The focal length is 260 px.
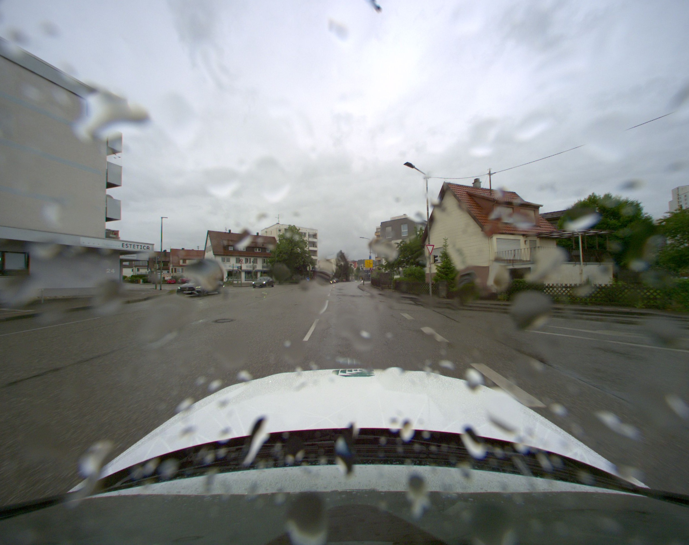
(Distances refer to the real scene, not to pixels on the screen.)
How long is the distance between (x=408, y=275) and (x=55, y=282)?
25018mm

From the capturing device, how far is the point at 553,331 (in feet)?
21.6

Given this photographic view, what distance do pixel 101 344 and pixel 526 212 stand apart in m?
24.9

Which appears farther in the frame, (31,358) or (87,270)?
(87,270)

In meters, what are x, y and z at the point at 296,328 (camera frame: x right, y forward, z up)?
(-1.48, 7.22, -1.59)

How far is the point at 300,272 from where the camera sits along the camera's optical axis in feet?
207

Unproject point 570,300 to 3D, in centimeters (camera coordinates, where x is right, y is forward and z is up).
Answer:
(1032, 1204, -137)

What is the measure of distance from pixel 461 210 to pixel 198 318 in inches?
757

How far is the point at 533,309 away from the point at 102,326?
1611cm

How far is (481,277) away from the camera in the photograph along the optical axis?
18.6 meters

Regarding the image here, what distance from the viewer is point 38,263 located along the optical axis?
53.5ft

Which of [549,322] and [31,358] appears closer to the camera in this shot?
[31,358]

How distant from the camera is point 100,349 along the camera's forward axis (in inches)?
216

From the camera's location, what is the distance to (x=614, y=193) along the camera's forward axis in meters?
23.4

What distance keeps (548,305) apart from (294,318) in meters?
11.0

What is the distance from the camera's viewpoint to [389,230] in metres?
50.5

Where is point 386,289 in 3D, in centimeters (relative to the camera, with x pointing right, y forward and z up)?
(361, 2533, -182)

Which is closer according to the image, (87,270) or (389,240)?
(87,270)

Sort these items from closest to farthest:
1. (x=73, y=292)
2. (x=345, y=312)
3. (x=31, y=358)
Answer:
(x=31, y=358), (x=345, y=312), (x=73, y=292)

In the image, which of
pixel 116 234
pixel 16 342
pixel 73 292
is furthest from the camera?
pixel 116 234

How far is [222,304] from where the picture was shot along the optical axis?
13428 millimetres

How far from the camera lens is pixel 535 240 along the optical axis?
19325 millimetres

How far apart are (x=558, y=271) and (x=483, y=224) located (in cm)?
511
